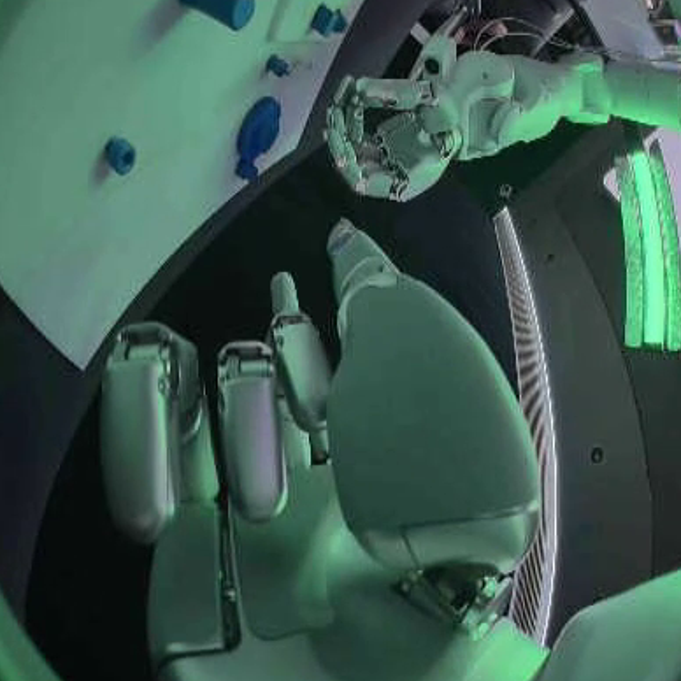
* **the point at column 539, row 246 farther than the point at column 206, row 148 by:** 5.2 feet
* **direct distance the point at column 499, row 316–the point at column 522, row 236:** 3.4 feet
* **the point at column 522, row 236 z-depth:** 6.6 feet
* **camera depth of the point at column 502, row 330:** 5.5 feet
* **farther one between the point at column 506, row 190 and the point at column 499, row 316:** the point at column 506, row 190
